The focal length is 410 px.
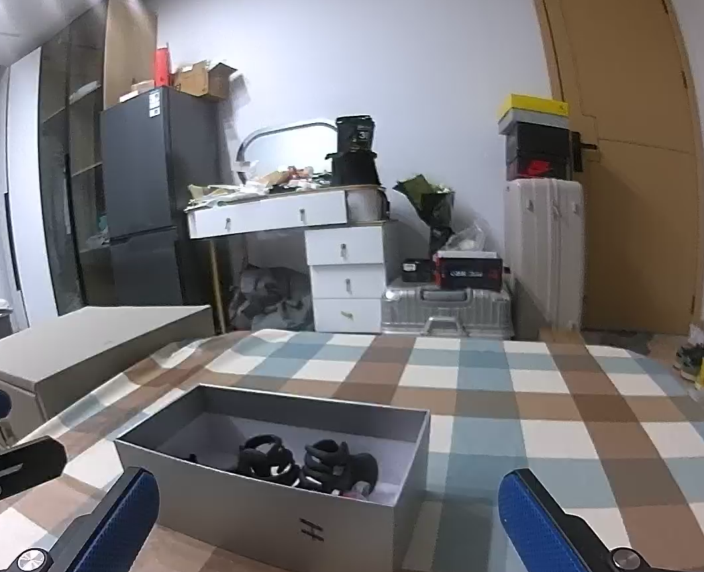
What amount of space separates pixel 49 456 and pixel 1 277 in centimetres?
345.6

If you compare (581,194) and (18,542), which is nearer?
(18,542)

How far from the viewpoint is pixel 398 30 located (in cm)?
190.0

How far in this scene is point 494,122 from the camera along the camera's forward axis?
6.083ft

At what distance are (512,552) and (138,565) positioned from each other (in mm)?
228

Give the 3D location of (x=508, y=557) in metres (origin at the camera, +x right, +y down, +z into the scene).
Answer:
(0.093, 0.150, 0.182)

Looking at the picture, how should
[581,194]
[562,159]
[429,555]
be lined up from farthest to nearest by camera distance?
[562,159] → [581,194] → [429,555]

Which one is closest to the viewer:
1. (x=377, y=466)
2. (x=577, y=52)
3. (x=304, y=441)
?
(x=377, y=466)

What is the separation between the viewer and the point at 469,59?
183.2 centimetres

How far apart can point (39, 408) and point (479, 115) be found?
6.800ft

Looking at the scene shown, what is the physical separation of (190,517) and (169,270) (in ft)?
6.39

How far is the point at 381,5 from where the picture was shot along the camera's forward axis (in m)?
1.90

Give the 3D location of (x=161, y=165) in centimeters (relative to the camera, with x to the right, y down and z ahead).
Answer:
(-94.5, -64.6, 185.1)

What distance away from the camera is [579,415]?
336 millimetres

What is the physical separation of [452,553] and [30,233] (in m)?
3.25

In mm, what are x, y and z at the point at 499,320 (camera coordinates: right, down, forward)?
(520, 110, 1368)

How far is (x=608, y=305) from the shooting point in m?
1.85

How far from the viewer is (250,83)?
2.19 metres

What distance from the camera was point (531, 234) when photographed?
4.807ft

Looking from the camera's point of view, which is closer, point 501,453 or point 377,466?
point 377,466

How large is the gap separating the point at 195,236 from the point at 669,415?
79.15 inches

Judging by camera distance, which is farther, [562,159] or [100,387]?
[562,159]

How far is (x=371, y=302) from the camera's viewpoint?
175.8 centimetres
